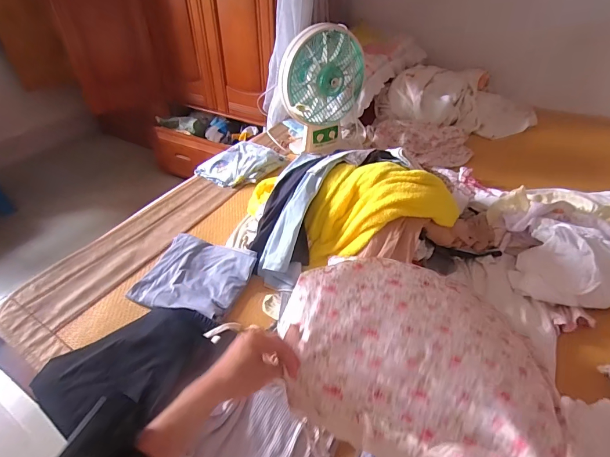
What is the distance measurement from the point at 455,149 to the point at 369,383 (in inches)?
39.66

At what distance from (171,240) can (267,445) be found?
54.9 cm

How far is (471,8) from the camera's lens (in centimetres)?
153.8

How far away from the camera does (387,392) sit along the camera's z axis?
1.434 ft

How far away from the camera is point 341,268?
595mm

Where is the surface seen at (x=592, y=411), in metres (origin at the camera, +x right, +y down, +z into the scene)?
(0.417, 0.266, 0.526)

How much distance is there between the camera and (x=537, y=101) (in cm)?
158.0

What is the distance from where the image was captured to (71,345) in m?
0.652

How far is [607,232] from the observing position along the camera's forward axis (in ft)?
2.784

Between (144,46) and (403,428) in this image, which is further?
(144,46)

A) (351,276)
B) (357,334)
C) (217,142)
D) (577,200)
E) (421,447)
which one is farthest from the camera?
(217,142)

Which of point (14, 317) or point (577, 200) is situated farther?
point (577, 200)

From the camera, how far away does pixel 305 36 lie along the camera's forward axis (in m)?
1.022

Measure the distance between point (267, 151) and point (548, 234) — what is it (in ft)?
2.688

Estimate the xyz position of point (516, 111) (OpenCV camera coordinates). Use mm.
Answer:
(844, -468, 1435)

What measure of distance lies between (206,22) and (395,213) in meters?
1.339

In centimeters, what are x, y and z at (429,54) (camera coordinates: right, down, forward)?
(58.0, -81.3, 166.0)

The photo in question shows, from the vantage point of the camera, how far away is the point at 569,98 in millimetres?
1504

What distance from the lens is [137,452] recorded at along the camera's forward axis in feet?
0.987

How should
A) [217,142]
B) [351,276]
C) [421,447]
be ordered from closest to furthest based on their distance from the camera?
[421,447] < [351,276] < [217,142]

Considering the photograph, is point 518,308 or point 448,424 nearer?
point 448,424

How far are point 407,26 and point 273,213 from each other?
132.6 cm

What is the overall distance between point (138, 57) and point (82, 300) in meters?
1.542
